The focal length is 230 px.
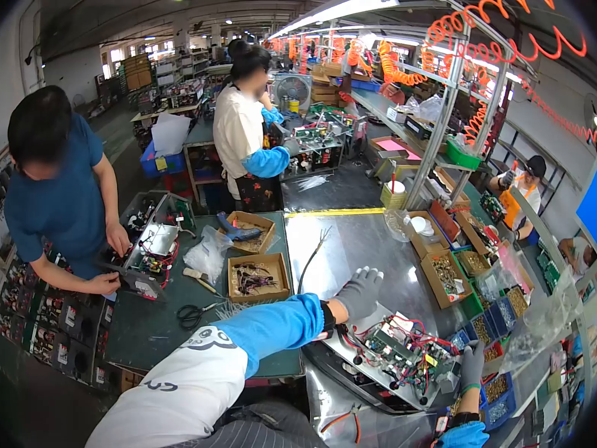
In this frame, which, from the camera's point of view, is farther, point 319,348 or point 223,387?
point 319,348

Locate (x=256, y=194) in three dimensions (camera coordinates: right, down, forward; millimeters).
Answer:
(-223, -157, 1195)

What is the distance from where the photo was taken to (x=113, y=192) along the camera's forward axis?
2.013 ft

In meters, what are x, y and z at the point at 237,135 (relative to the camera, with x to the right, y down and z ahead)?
(-0.251, -0.370, 0.885)

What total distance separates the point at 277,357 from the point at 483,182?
3012 millimetres

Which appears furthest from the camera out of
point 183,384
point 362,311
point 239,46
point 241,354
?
point 239,46

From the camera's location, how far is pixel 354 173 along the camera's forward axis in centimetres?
141.9

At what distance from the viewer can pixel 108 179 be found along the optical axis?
603 millimetres

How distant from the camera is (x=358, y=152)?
1.51 meters

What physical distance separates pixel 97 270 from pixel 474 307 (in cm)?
156.8

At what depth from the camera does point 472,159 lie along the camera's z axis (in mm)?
841

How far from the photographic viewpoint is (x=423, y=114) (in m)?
1.23

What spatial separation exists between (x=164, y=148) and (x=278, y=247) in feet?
5.19

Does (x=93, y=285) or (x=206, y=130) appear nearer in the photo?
(x=93, y=285)

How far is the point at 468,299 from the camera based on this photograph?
0.78 metres

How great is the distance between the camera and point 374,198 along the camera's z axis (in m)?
1.27

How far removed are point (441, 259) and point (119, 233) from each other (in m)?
1.33

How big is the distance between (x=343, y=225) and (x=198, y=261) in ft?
2.23

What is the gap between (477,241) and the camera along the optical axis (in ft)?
2.91

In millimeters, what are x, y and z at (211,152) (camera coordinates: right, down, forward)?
(-773, -639, 1867)

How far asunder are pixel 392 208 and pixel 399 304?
1.761 feet

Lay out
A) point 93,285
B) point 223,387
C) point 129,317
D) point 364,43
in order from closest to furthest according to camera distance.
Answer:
point 223,387, point 93,285, point 129,317, point 364,43
